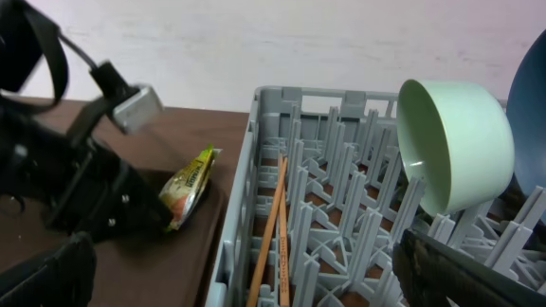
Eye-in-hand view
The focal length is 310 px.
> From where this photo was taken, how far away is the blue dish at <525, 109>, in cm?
29.6
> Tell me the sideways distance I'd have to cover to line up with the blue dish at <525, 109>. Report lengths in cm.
right: 27.6
